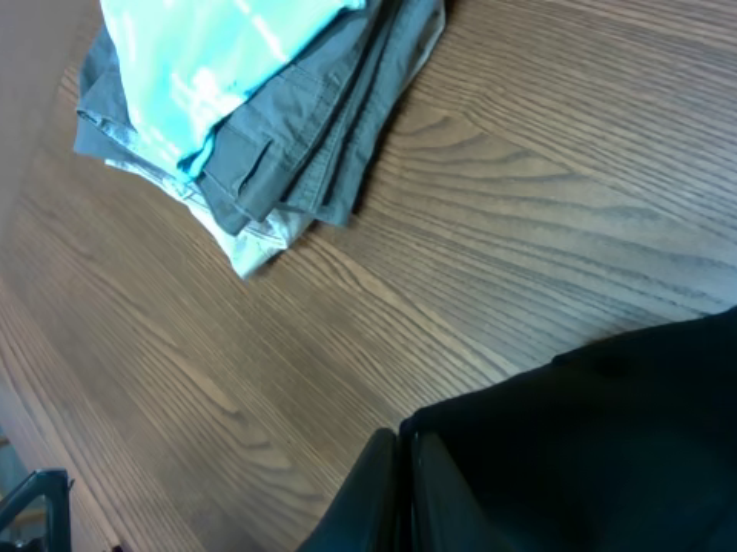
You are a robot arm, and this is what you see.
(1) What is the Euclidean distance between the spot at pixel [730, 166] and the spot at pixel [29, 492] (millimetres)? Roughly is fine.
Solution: They're about 401 mm apart.
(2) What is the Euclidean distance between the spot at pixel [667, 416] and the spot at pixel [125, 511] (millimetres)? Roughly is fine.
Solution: They're about 491 mm apart.
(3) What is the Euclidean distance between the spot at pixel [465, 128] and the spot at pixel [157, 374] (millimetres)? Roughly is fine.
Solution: They're about 363 mm apart.
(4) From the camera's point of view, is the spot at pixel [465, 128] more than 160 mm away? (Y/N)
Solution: Y
